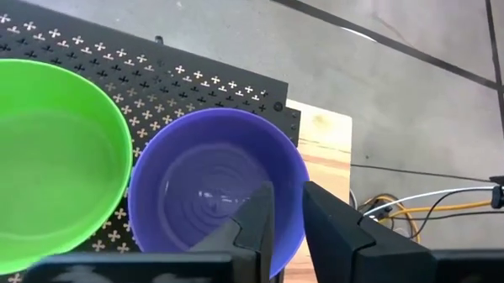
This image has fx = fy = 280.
the green bowl at <55, 159> or the purple bowl at <210, 181> closer to fingers Answer: The purple bowl.
